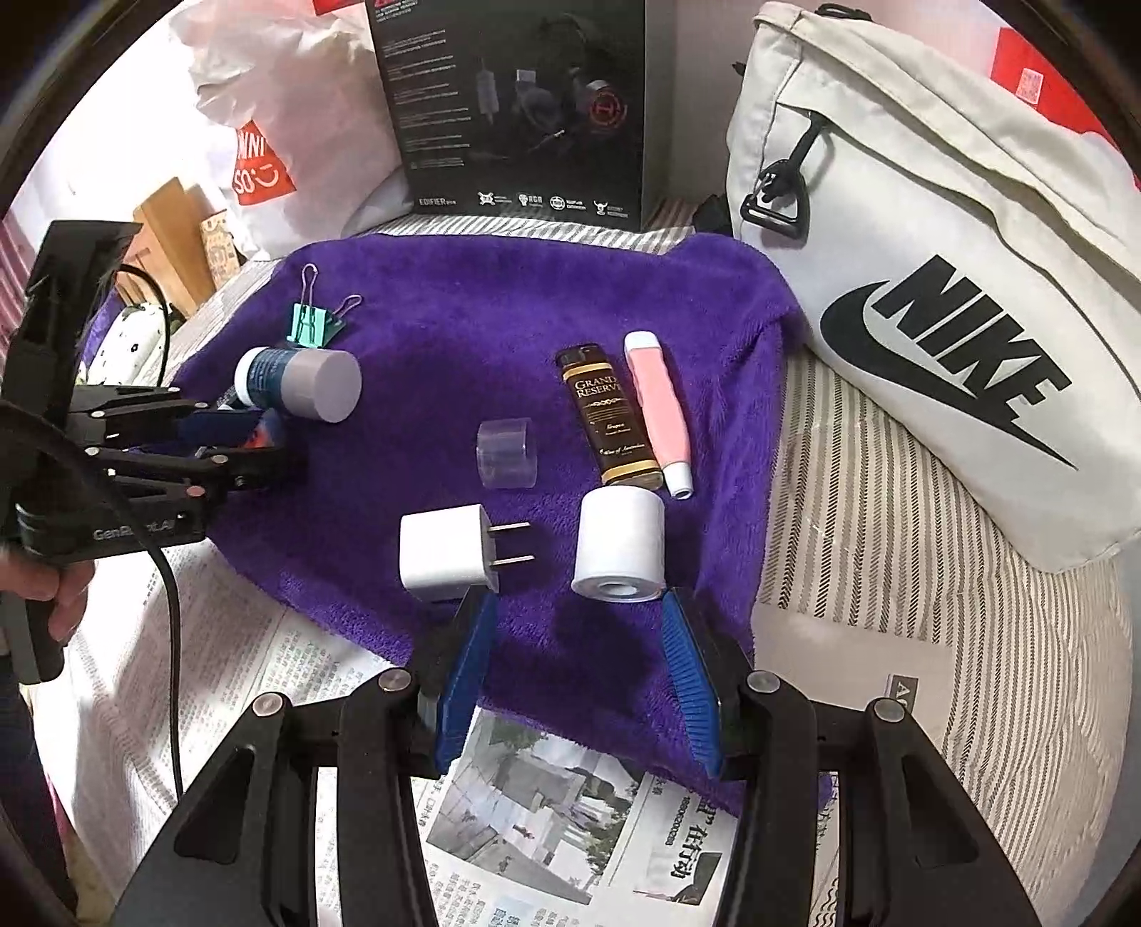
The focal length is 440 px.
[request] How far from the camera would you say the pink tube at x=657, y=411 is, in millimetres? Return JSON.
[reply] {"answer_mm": 177}
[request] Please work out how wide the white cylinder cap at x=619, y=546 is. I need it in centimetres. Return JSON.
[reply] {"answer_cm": 2.7}
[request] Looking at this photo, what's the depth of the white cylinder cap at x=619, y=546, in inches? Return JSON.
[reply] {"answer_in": 5.2}
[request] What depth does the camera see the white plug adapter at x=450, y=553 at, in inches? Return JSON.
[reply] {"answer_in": 5.3}
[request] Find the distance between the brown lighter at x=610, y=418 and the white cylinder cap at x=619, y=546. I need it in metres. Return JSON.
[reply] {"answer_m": 0.066}
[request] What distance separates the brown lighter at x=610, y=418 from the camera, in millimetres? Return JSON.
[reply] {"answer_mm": 178}
